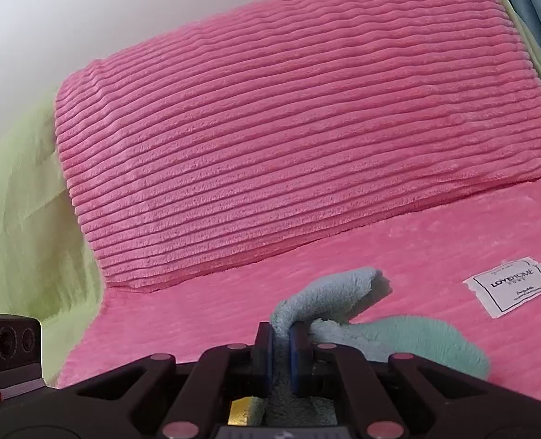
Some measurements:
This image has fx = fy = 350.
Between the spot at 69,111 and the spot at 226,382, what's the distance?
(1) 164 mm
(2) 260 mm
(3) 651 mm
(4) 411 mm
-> (3)
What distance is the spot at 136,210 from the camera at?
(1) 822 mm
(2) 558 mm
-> (2)
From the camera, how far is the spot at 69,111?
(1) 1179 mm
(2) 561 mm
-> (2)
